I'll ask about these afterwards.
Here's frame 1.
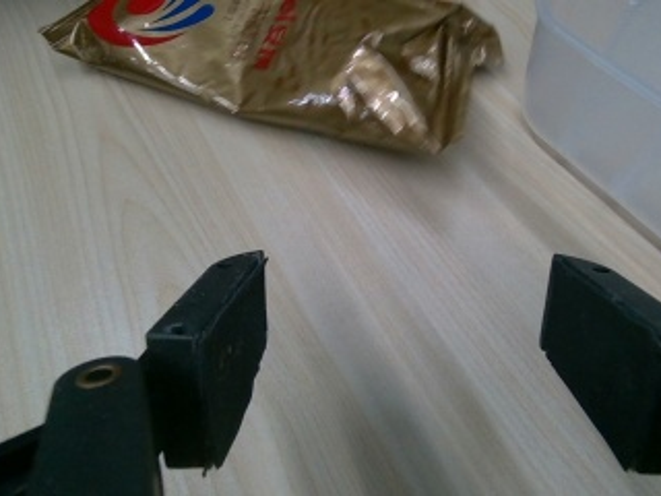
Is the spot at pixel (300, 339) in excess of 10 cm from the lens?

Yes.

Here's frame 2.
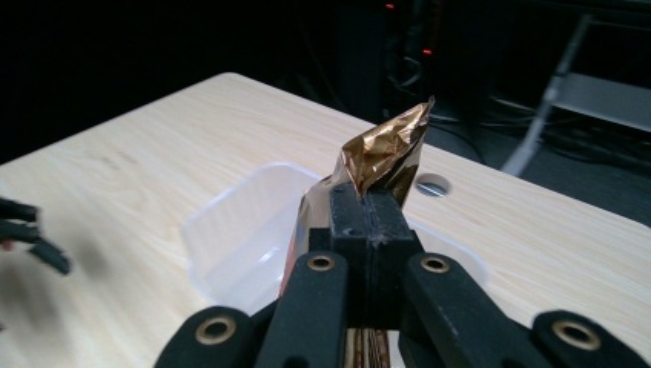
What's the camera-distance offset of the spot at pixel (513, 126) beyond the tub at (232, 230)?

145.4 cm.

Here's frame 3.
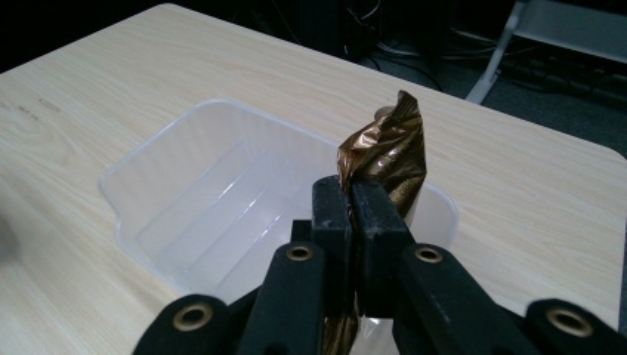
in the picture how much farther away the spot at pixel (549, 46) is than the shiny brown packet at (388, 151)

152.6 cm.

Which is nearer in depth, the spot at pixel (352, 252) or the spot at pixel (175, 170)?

The spot at pixel (352, 252).

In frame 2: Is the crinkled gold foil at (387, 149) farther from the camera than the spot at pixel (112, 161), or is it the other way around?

The spot at pixel (112, 161).

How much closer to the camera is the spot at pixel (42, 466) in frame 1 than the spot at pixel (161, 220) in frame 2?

37.4 cm.

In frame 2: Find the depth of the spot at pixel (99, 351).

30.4 cm.

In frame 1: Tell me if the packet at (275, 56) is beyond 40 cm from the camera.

No.

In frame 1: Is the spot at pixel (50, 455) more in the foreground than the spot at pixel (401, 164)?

Yes.

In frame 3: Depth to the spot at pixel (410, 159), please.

11.7 cm.

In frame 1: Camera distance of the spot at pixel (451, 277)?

15.0 cm.

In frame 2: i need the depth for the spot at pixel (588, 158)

159.7 cm.

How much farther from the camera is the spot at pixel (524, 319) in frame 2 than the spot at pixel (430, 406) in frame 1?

17.9 cm.

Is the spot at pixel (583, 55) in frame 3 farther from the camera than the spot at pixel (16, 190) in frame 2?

Yes.

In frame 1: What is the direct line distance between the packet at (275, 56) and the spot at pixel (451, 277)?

11.6 cm.

